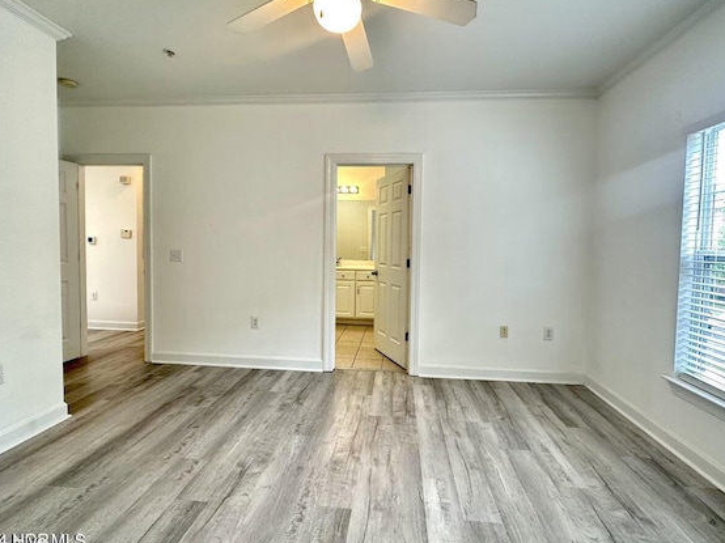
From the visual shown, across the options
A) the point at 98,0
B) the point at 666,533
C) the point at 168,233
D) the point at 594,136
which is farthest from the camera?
the point at 168,233

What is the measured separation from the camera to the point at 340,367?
3.59 metres

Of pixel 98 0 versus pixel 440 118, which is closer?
pixel 98 0

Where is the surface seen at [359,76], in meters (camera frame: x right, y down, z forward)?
(-0.02, -1.60, 2.80)

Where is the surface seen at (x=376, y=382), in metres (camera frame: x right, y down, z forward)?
(0.13, 0.98, 3.17)

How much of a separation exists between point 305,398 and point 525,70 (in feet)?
10.2

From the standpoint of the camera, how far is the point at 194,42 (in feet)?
7.77

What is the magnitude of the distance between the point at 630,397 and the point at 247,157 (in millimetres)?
3755

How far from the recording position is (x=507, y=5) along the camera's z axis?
6.17 ft

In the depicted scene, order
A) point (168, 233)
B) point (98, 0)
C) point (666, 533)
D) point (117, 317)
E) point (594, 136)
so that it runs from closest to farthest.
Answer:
point (666, 533) < point (98, 0) < point (594, 136) < point (168, 233) < point (117, 317)

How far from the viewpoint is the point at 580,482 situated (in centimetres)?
186

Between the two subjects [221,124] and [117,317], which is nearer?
[221,124]

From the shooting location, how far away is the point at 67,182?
11.6 ft

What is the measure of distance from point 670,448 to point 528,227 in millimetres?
1819

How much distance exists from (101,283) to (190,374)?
2672mm

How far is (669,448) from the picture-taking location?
2.14 meters

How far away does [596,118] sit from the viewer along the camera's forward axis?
2975mm

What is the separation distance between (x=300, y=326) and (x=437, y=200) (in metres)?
1.78

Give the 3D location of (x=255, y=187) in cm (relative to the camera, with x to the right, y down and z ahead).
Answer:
(-103, -82, 340)

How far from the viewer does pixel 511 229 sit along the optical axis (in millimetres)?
3148

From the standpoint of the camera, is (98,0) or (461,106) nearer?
(98,0)

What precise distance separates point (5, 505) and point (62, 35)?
2709mm

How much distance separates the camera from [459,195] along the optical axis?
10.4 ft
